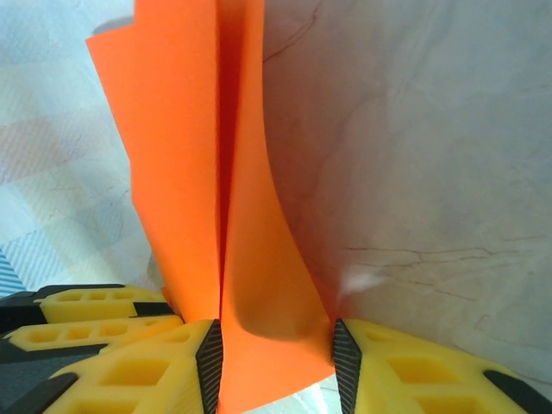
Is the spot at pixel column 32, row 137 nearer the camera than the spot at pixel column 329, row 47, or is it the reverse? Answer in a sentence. The spot at pixel column 329, row 47 is closest.
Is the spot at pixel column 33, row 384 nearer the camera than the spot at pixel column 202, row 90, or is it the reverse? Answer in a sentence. The spot at pixel column 202, row 90 is closest.
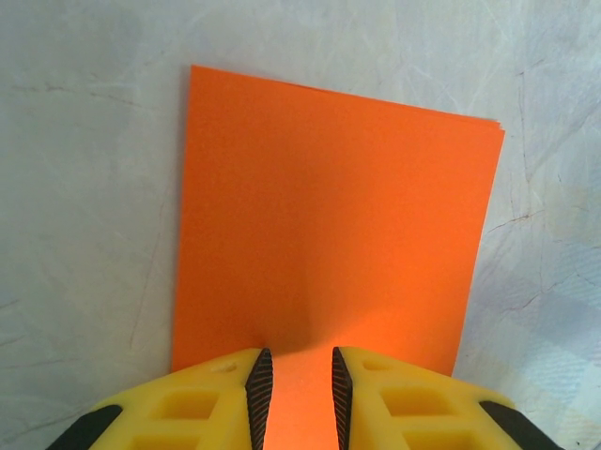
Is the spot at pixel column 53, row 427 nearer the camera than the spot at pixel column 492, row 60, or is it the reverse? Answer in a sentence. The spot at pixel column 53, row 427 is closest.
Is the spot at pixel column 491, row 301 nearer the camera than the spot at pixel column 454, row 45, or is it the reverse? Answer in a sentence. The spot at pixel column 454, row 45 is closest.
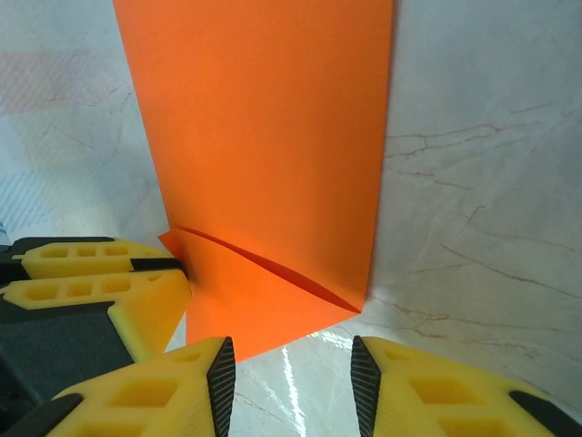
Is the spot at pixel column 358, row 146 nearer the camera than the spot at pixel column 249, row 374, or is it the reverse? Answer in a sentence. The spot at pixel column 358, row 146 is closest.
